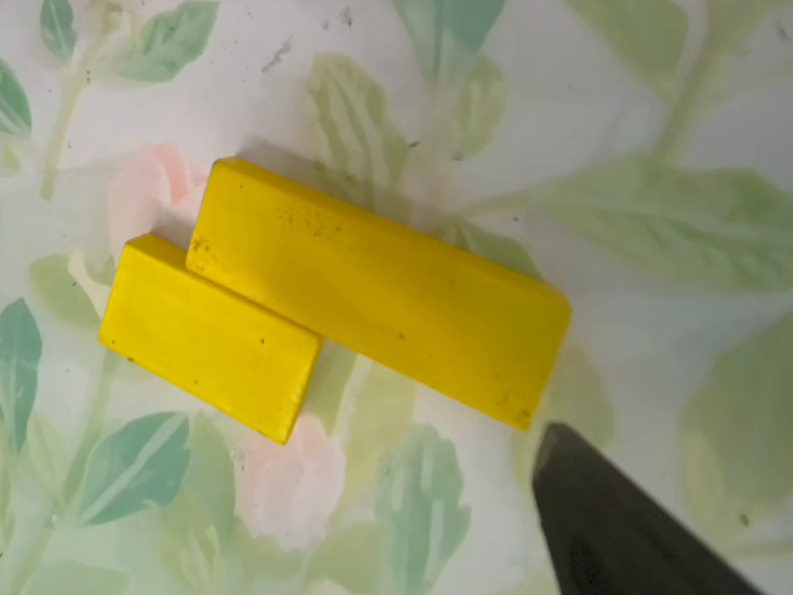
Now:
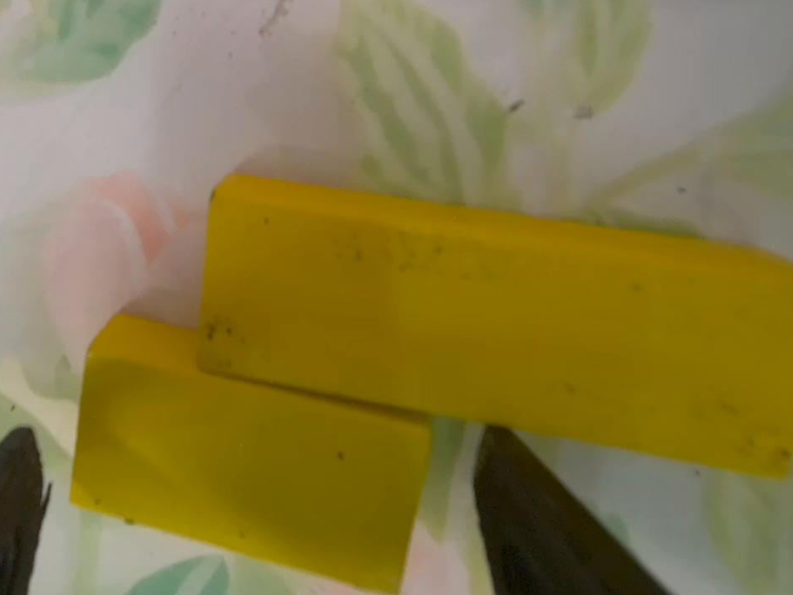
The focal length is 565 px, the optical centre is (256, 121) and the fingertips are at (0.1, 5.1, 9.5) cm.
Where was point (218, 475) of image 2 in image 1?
[187, 340]
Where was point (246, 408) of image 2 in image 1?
[209, 301]
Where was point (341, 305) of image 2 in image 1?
[276, 246]
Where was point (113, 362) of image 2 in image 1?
[138, 255]
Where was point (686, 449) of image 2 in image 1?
[466, 396]
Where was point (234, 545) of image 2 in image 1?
[190, 388]
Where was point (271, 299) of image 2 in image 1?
[236, 233]
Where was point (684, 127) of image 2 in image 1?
[521, 178]
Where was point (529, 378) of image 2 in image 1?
[378, 323]
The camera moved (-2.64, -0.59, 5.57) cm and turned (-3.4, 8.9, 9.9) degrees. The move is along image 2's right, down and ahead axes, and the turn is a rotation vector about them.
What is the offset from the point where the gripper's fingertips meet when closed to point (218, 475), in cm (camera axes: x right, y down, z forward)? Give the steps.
Same point in image 1: (187, 340)
Lens distortion: small
Without the rotation = (187, 340) rotated by (3.4, -8.9, -9.9) degrees = (135, 324)
Disparity in y = 324 − 475 = -151 px
Pixels from centre = 324 − 121 = 203 px
Depth = (focal length × move down − pixels from centre × move ahead) ÷ disparity = (565 × (-0.59) − 203 × 5.57) ÷ (-151) = (-333.35 − 1130.71) ÷ (-151) = -1464.06 ÷ (-151) = 9.7 cm
Right of the camera ≈ -0.6 cm
Down from the camera ≈ 5.6 cm
Offset = (right, down, depth) − fingertips = (-0.6, 5.6, 9.7) − (0.1, 5.1, 9.5) = (-0.7, 0.5, 0.2) cm
Would closing now pinch that exact spot? yes
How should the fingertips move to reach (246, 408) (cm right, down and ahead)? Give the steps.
Same point in image 1: (209, 301)
Lens distortion: small
Without the rotation = (209, 301) rotated by (3.4, -8.9, -9.9) degrees = (150, 281)
Disparity in y = 281 − 408 = -127 px
Pixels from centre = 281 − 121 = 160 px
Depth = (focal length × move down − pixels from centre × move ahead) ÷ disparity = (565 × (-0.59) − 160 × 5.57) ÷ (-127) = (-333.35 − 891.2) ÷ (-127) = -1224.55 ÷ (-127) = 9.6 cm
Right of the camera ≈ -0.2 cm
Down from the camera ≈ 4.6 cm
Offset = (right, down, depth) − fingertips = (-0.2, 4.6, 9.6) − (0.1, 5.1, 9.5) = (-0.3, -0.5, 0.1) cm
Would closing now pinch that exact spot? yes
